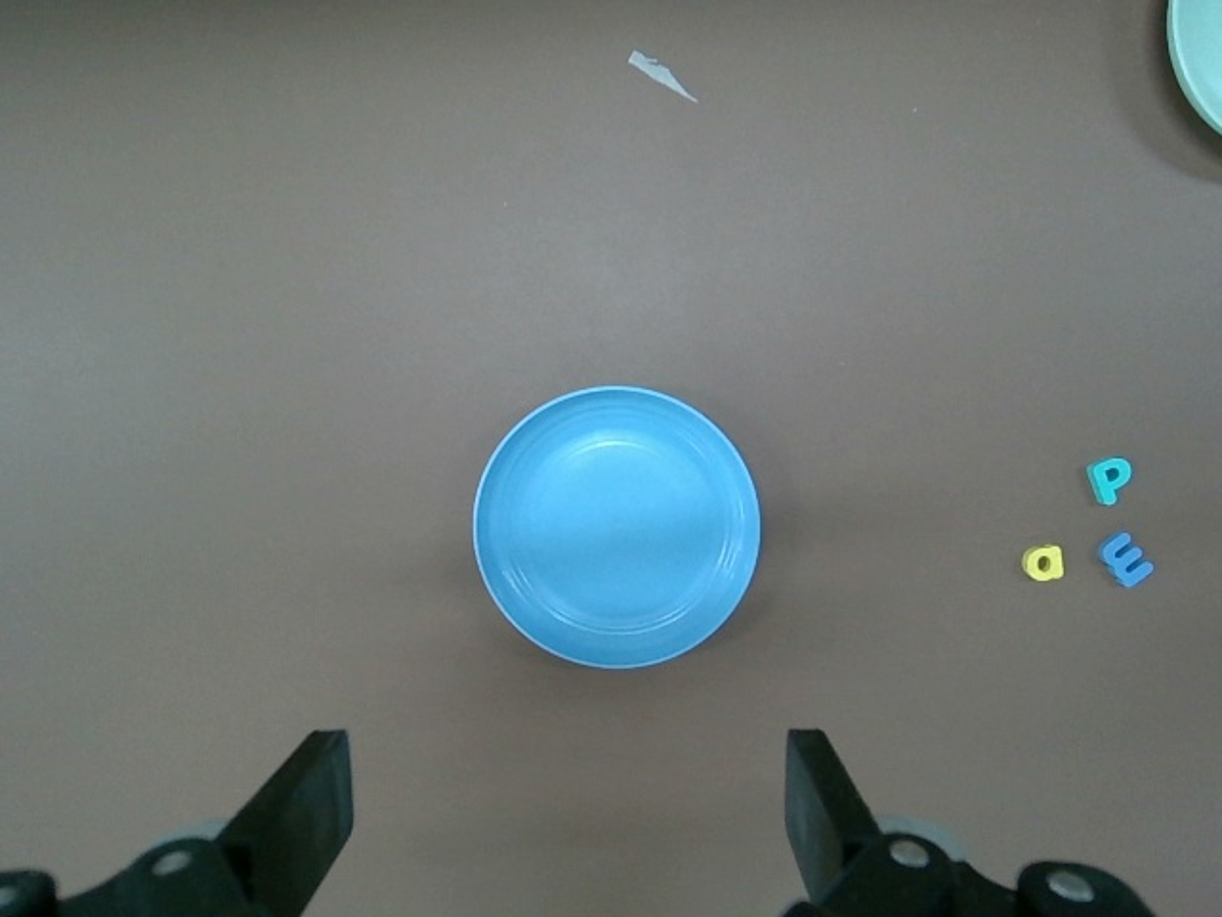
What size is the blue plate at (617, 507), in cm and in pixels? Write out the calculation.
True span ≈ 19.6 cm
Edge pixels: (474, 527), (758, 527)
Apparent span = 758 - 474 = 284 px
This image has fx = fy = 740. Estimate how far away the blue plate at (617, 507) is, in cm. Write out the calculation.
Depth = focal length × true span / apparent span = 740 × 19.6 / 284 = 51.1 cm
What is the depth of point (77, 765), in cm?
56.3
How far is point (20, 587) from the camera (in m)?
0.549
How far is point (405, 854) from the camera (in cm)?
56.4
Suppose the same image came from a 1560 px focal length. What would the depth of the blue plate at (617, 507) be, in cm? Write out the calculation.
Depth = focal length × true span / apparent span = 1560 × 19.6 / 284 = 107.7 cm
